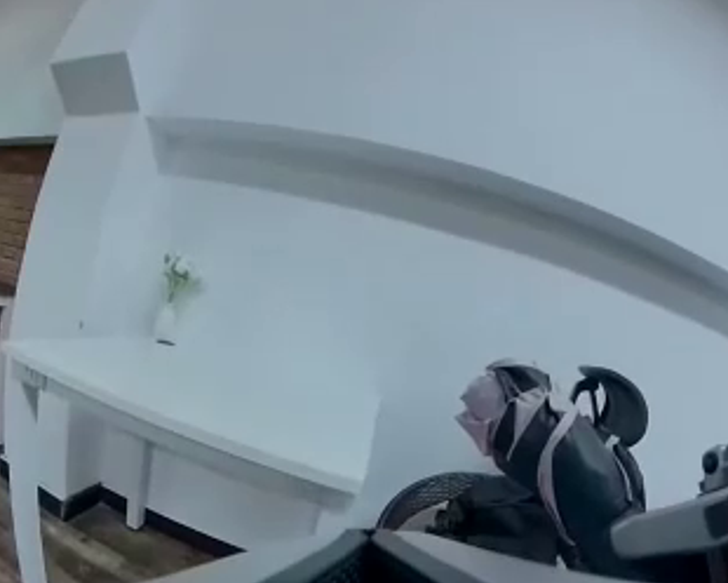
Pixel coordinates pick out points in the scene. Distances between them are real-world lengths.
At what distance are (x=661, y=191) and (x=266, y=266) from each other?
124.3cm

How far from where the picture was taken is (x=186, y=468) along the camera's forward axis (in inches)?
42.17

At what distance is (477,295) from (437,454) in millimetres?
509

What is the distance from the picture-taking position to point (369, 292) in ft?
3.557

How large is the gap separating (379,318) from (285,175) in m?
0.566

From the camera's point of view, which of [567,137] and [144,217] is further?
[144,217]

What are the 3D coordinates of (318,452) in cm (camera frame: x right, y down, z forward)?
(-7.5, 25.8, 52.8)

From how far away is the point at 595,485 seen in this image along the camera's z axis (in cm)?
17.0

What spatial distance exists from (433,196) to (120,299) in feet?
3.688

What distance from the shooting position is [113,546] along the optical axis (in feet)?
2.915

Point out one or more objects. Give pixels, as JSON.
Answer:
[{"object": "umbrella", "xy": [510, 419]}]

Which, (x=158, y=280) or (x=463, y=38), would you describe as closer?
(x=463, y=38)

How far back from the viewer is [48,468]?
931mm

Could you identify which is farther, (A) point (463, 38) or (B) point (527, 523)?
(A) point (463, 38)

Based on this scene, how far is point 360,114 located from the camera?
0.995 meters

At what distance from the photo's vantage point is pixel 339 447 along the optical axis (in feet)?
1.876

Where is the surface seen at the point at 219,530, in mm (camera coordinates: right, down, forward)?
(-527, 839, 1034)

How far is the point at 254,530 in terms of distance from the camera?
1024 millimetres
